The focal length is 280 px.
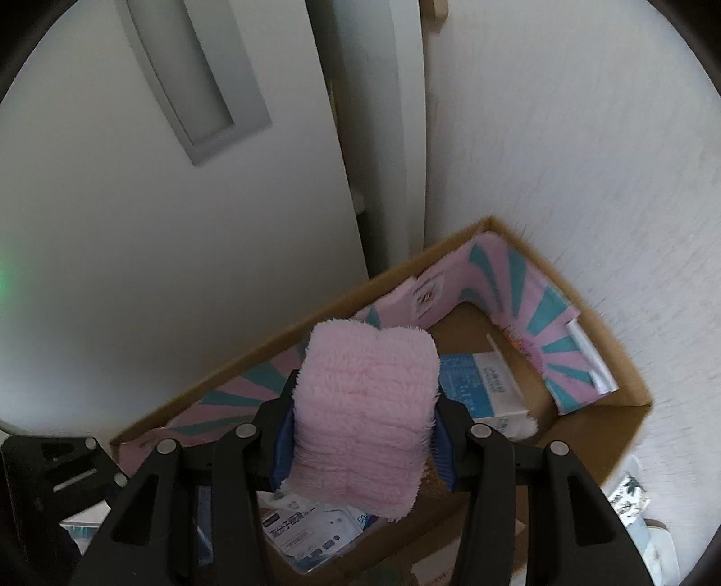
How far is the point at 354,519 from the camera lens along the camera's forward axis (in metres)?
0.136

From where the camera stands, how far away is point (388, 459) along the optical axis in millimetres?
85

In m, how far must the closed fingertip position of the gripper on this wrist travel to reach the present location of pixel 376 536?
0.108

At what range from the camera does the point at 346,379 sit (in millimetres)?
88

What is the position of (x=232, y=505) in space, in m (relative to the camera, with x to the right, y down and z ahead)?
(-0.028, 0.045, 0.046)

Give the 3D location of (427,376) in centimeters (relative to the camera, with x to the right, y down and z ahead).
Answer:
(2.5, 2.5, 9.5)

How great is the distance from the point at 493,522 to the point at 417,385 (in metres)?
0.056

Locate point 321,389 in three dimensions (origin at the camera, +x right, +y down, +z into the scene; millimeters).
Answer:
(-12, 27, 85)

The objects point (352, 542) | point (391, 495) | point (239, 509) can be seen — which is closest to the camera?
point (239, 509)

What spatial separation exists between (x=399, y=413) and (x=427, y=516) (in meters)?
0.108

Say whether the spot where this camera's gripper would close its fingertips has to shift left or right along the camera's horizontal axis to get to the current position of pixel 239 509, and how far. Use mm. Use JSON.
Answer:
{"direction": "left", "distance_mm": 27}

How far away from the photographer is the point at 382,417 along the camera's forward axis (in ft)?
0.284

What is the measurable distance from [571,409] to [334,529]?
0.175 m

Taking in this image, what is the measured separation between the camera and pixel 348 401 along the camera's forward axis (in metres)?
0.086

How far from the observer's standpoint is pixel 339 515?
0.138 m

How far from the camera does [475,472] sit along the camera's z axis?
0.198 feet

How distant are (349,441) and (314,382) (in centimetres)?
2.4

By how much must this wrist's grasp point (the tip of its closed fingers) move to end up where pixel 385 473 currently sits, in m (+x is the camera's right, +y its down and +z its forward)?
(0.008, 0.022, -0.045)

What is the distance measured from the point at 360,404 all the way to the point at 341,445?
0.017m

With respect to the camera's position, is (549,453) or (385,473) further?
(385,473)

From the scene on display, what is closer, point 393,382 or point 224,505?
point 224,505

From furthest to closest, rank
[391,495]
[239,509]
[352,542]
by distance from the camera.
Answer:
[352,542] > [391,495] > [239,509]

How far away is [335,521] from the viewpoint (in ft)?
0.447

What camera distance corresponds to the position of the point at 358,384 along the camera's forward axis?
0.088 m

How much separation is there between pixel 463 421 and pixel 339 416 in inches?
1.62

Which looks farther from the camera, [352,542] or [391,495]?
[352,542]
